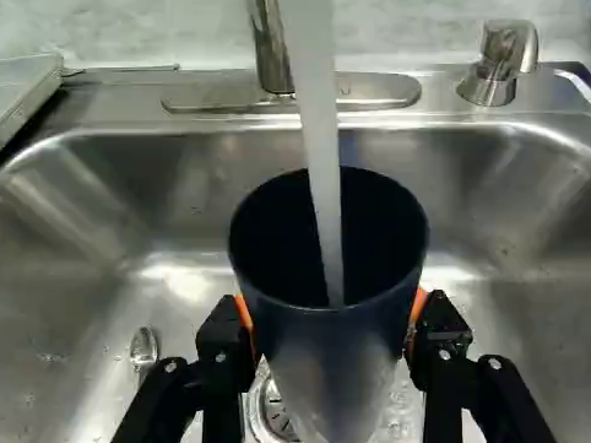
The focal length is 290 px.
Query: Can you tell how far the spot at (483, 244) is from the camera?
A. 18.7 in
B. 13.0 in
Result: B
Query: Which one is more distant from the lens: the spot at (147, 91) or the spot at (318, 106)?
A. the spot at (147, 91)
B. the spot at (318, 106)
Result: A
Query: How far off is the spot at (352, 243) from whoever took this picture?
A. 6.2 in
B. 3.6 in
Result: A
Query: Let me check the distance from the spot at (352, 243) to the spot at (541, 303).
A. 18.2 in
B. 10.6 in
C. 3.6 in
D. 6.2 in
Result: B
